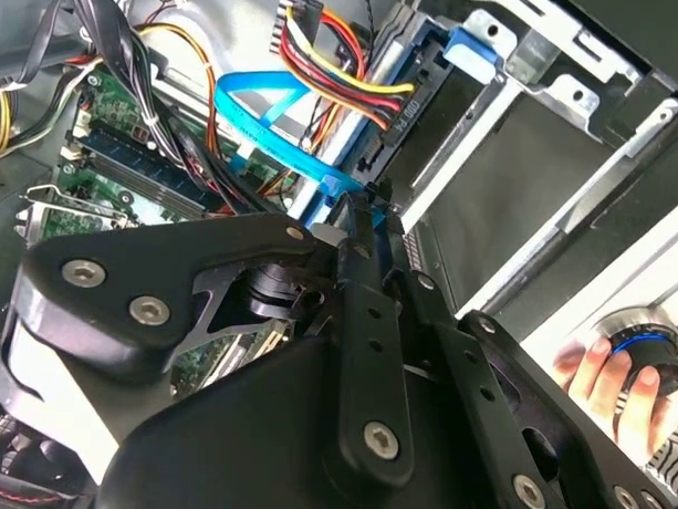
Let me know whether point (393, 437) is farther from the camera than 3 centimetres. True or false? True.
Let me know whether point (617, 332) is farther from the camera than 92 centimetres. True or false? False.
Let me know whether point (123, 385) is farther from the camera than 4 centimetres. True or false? True.
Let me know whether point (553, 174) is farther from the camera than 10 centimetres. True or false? True.
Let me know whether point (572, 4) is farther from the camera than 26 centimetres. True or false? False.
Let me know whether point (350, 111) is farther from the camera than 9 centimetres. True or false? True.
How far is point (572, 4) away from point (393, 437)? 12.2 centimetres.
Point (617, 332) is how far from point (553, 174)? 25.0 centimetres.
